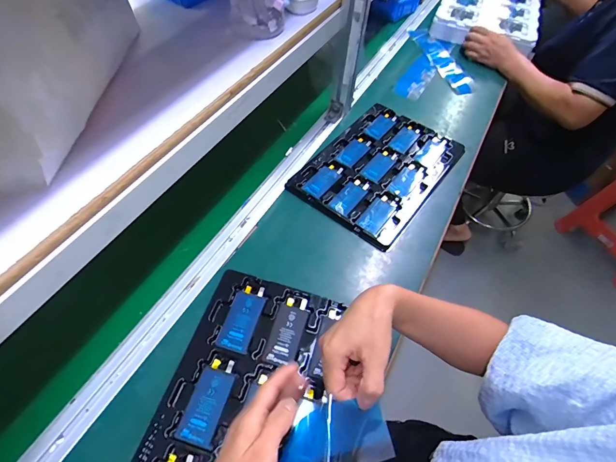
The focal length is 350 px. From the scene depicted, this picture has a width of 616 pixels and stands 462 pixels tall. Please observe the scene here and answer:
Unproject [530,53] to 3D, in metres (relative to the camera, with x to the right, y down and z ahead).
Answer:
(0.565, -0.452, 0.890)

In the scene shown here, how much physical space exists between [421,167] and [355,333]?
0.45 m

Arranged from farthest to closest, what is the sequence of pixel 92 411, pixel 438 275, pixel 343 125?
1. pixel 438 275
2. pixel 343 125
3. pixel 92 411

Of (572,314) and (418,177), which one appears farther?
(572,314)

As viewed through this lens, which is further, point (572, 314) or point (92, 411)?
point (572, 314)

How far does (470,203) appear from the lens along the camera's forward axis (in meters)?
1.55

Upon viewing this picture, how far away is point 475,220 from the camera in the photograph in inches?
55.35

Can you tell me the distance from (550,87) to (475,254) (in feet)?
2.74

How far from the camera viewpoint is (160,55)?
0.48 meters

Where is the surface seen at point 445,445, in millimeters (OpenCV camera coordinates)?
(154, 240, 392)

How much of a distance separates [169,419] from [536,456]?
1.206 ft

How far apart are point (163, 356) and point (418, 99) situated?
0.76 m

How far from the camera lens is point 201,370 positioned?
1.448ft

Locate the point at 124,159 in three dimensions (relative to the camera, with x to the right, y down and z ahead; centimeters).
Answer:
(-20.1, -7.8, 38.3)

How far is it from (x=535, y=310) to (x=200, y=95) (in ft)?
5.55

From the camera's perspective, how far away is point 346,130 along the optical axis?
2.477ft

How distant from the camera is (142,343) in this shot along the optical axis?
497 millimetres

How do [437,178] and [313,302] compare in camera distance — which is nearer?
[313,302]

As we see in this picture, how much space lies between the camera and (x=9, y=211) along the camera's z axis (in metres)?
0.34

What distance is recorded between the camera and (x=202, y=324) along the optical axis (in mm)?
464

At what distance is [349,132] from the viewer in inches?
29.54

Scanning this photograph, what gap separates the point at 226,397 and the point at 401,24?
3.474 ft

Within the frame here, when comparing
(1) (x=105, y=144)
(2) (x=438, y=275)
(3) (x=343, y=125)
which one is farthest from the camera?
(2) (x=438, y=275)
